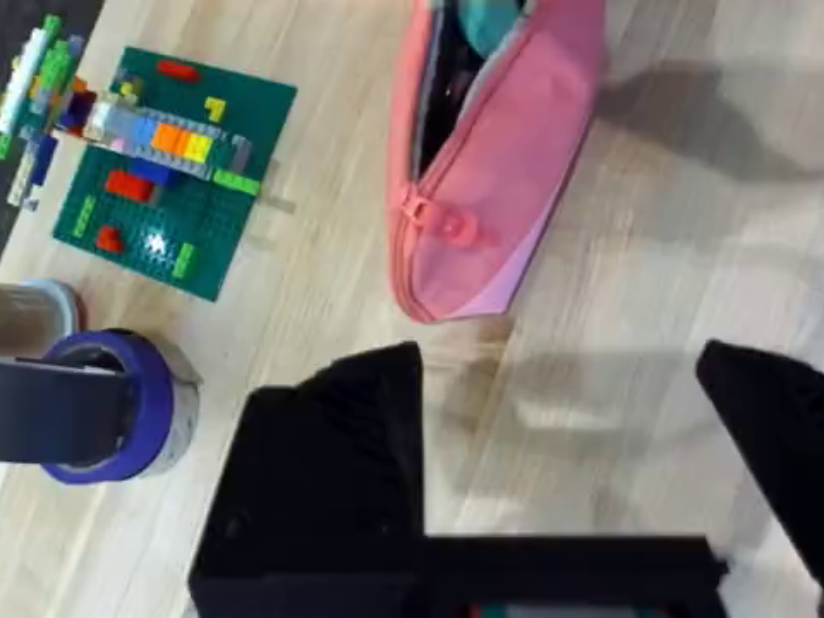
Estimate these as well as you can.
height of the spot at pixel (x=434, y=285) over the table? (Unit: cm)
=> 5.2 cm
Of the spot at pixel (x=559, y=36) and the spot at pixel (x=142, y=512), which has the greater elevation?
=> the spot at pixel (x=559, y=36)
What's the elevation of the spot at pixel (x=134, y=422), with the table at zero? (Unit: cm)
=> 5.1 cm
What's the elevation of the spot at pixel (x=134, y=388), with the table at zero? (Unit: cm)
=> 5.3 cm
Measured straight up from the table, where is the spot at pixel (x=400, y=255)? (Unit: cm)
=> 8.1 cm
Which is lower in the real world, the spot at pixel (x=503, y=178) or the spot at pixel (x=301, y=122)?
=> the spot at pixel (x=301, y=122)
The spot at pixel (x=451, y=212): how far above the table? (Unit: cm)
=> 8.5 cm
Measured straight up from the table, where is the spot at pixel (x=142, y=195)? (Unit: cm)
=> 2.3 cm
